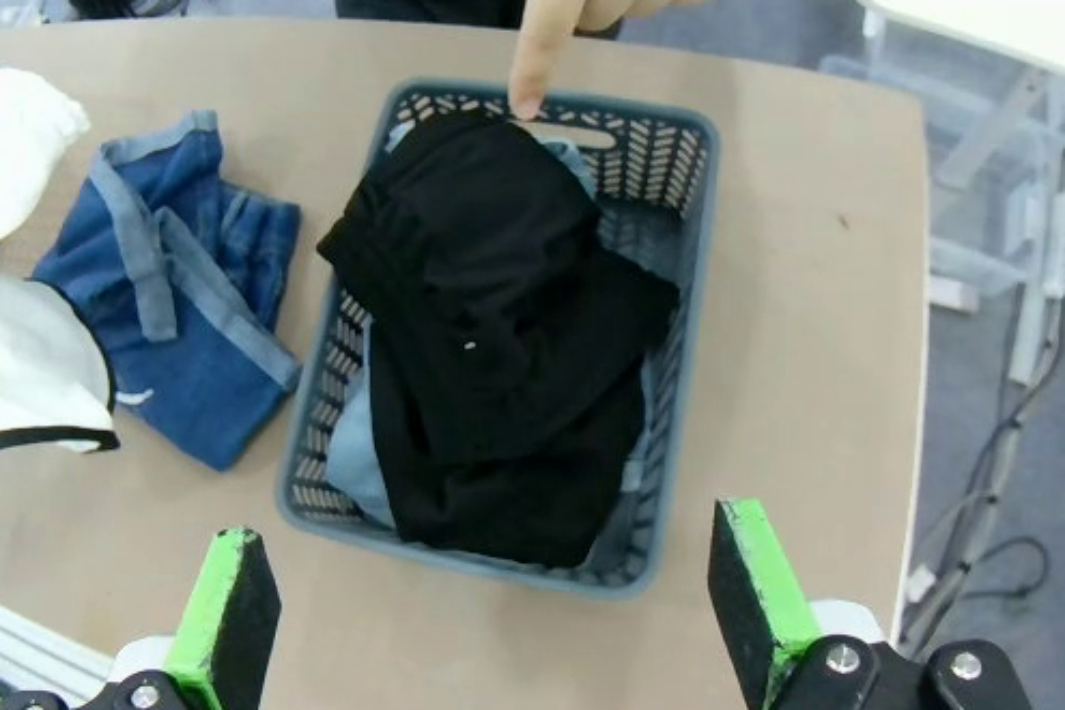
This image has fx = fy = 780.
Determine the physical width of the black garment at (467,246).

roughly 19.1 centimeters

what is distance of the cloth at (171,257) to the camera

Estimated at 56.5 centimeters.

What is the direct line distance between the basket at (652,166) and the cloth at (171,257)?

37.3 centimeters

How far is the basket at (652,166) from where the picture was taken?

About 54.3 centimeters from the camera.

